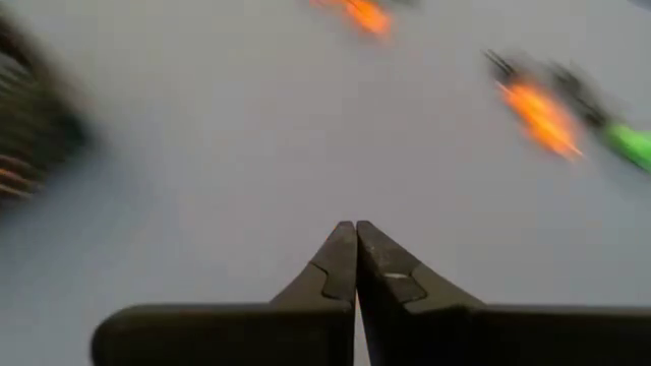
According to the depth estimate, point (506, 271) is 17 cm from the camera.
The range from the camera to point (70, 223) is 18 cm.
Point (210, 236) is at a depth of 18 cm.
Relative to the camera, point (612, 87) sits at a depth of 22 cm.
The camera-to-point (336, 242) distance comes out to 9 cm.
